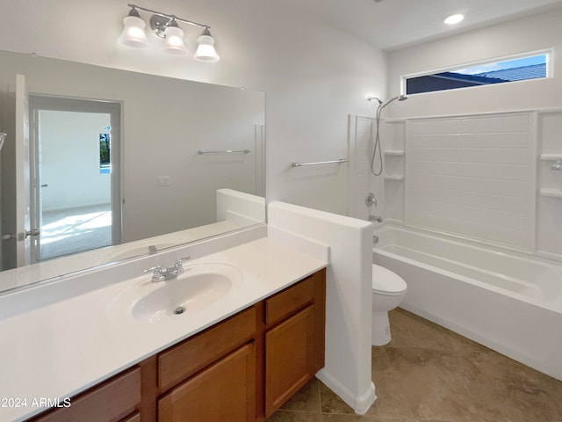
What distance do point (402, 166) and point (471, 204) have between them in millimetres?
827

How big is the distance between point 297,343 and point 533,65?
9.81 feet

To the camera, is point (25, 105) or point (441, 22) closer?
point (25, 105)

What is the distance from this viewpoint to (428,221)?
3264mm

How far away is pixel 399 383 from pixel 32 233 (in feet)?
7.04

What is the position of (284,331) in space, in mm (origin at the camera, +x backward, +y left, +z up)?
(-1449, -15, -594)

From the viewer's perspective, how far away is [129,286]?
1383mm

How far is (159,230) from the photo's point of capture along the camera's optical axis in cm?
161

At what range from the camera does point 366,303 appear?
159cm

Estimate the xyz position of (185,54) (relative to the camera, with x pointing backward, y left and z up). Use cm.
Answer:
(-161, 52, 86)

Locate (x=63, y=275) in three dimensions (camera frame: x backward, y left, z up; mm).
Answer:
(-1271, 945, -281)

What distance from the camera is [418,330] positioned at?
237 cm

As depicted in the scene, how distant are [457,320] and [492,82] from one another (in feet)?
7.10

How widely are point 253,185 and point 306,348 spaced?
3.52ft

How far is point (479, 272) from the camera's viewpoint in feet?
9.14

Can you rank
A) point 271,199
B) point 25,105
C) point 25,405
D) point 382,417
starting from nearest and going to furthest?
point 25,405, point 25,105, point 382,417, point 271,199

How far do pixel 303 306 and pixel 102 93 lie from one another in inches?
56.6

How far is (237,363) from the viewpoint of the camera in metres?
1.23

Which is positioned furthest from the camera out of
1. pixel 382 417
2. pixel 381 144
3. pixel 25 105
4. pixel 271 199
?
pixel 381 144

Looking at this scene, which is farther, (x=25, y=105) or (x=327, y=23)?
(x=327, y=23)

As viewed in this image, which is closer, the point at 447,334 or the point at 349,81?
the point at 447,334

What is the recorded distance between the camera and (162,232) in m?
1.62

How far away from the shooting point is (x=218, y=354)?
3.81 feet
